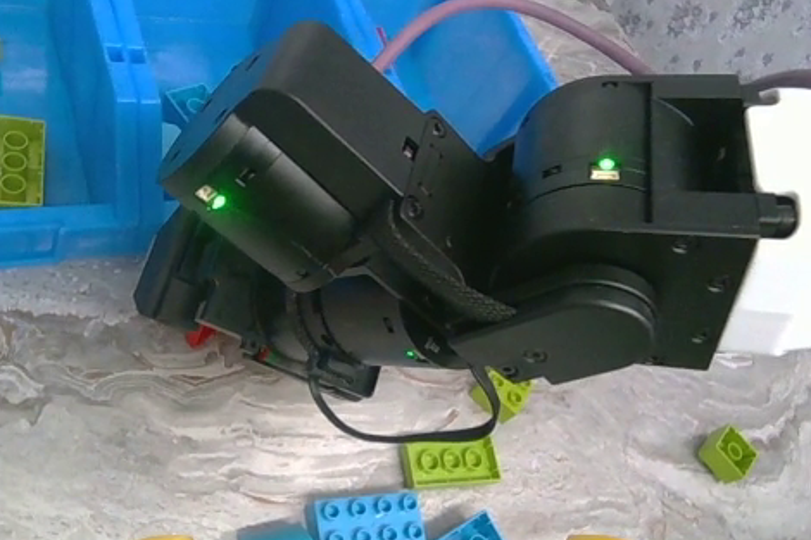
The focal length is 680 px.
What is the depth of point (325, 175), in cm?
19.7
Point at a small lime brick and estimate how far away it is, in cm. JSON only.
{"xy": [725, 452], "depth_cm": 51.5}
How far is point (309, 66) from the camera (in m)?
0.187
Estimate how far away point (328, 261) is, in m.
0.214
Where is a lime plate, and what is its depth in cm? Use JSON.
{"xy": [449, 459], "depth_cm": 42.9}
